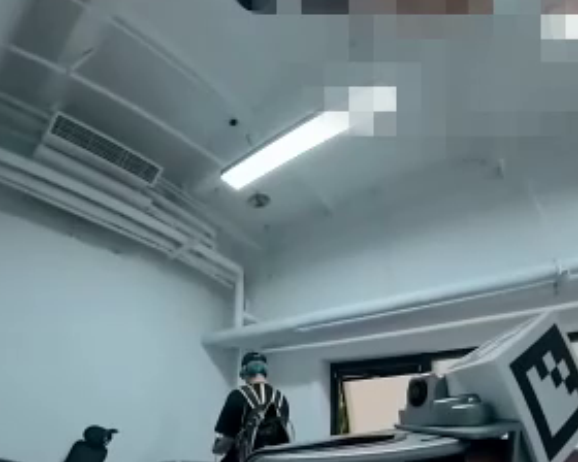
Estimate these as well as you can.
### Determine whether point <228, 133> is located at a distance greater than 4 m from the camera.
No.

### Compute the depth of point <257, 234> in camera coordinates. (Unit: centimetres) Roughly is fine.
370 cm.

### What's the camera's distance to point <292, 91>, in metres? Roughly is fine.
2.47 m.

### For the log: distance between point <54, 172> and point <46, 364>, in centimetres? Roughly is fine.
146 cm.

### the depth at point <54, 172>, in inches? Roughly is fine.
73 in.

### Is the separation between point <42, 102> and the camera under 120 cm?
No.

